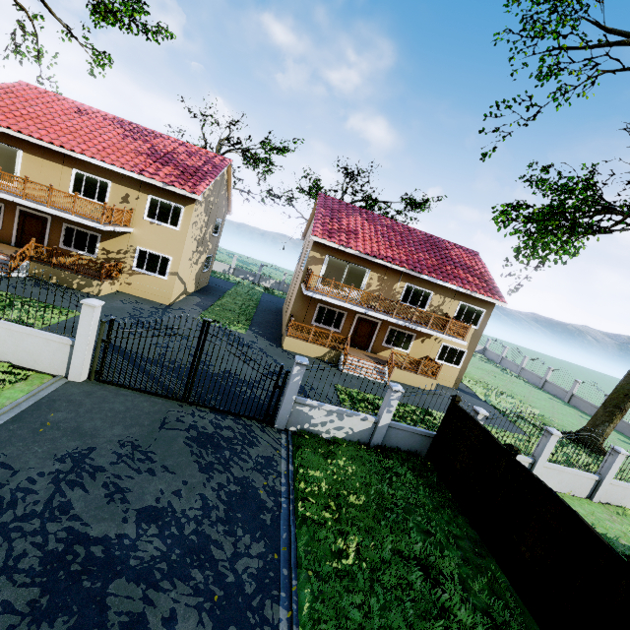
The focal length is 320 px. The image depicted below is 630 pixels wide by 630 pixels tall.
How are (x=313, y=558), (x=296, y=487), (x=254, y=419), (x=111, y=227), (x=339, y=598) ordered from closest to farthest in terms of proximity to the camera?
(x=339, y=598)
(x=313, y=558)
(x=296, y=487)
(x=254, y=419)
(x=111, y=227)

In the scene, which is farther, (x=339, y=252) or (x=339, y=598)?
(x=339, y=252)

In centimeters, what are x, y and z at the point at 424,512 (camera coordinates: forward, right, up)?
(856, 298, -536)

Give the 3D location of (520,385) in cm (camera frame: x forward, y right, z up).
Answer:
(3020, 1968, -675)

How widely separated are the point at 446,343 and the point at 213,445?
17567 mm

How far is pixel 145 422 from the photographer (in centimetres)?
862

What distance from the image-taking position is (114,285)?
18.2 meters

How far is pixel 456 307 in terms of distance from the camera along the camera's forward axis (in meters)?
21.0

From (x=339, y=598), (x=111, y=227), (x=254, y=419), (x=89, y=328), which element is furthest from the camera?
(x=111, y=227)

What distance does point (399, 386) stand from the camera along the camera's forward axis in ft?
34.8

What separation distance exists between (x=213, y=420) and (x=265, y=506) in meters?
3.33

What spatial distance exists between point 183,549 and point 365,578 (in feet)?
11.8

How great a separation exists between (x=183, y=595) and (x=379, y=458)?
6.86 meters

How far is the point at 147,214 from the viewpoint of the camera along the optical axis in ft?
59.1

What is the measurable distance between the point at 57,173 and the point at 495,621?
24.8 m

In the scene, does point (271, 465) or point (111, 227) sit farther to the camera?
point (111, 227)

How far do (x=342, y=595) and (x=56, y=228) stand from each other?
851 inches

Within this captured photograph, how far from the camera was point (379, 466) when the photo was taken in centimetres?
998

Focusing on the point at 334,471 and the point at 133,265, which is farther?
the point at 133,265

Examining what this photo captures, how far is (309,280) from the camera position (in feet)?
55.0

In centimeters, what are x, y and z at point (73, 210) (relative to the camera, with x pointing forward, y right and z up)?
(1495, -1147, 497)

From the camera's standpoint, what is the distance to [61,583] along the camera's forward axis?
471cm

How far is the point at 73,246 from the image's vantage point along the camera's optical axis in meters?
18.0
